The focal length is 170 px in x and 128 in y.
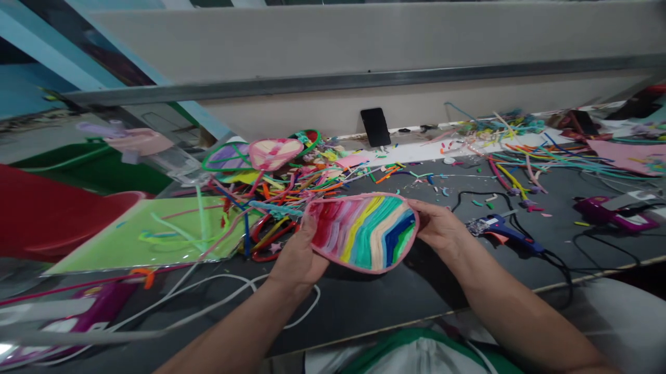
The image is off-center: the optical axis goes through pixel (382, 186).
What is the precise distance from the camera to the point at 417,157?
564 millimetres

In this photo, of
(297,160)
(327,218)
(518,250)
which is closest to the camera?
(327,218)

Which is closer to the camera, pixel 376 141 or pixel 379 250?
pixel 379 250

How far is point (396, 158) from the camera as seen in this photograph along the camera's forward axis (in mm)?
557

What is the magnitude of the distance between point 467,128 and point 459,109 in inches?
3.74

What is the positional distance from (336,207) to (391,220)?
96 millimetres

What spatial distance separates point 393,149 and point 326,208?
1.416 ft

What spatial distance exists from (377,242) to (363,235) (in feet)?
0.097

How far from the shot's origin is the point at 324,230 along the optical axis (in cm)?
26.0

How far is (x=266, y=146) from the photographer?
0.502 meters

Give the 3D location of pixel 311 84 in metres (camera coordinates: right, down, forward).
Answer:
(-0.176, -0.337, 0.412)

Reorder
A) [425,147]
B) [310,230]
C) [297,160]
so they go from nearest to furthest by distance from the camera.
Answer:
[310,230]
[297,160]
[425,147]

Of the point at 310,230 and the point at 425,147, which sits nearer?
the point at 310,230

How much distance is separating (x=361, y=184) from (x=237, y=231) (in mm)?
315

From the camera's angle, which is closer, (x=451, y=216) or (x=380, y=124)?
(x=451, y=216)

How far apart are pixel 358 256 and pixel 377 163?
37.2 centimetres

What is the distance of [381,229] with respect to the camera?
0.925 ft

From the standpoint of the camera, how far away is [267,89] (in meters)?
0.398

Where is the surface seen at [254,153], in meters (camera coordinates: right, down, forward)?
(-0.371, -0.127, 0.481)

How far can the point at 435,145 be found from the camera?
621 millimetres

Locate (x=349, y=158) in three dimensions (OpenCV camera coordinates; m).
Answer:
(-0.109, -0.124, 0.558)

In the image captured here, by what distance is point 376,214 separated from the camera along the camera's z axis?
10.93 inches

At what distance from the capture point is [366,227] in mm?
276
